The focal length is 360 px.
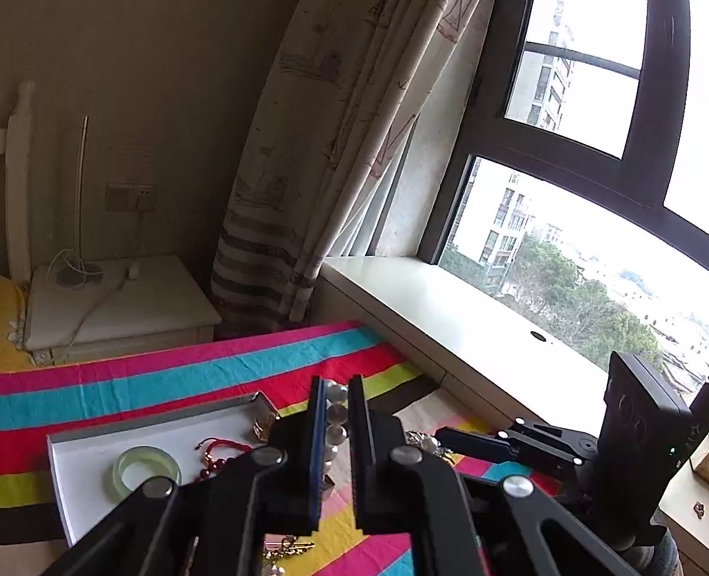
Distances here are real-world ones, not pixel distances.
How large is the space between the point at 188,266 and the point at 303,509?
4.131 feet

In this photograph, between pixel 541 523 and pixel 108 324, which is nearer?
pixel 541 523

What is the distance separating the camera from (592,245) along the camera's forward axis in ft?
2.610

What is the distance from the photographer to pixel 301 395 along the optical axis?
51.8 cm

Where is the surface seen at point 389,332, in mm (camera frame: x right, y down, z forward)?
(73, 91, 735)

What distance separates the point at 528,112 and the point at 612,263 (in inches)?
19.05

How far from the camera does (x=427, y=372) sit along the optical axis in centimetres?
67.0

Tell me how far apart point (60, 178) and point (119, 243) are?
30.2 cm

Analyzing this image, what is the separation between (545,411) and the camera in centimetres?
52.8

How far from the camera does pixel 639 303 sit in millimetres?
714

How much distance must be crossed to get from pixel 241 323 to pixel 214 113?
0.676 m

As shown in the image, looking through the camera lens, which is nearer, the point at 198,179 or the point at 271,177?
the point at 271,177

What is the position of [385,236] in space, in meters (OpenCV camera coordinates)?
(0.089, -0.146, 1.018)

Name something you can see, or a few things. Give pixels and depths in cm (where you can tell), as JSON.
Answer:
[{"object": "white pearl necklace", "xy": [337, 402]}, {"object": "green jade bangle", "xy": [148, 471]}, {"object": "tray", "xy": [78, 491], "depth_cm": 24.1}, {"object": "nightstand", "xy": [118, 300], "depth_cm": 79.3}, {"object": "window ledge", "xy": [484, 336]}]

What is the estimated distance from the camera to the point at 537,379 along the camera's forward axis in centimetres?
62.7

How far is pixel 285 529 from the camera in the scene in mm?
64

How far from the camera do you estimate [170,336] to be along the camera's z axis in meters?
0.799

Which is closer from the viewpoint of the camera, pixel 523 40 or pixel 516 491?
pixel 516 491
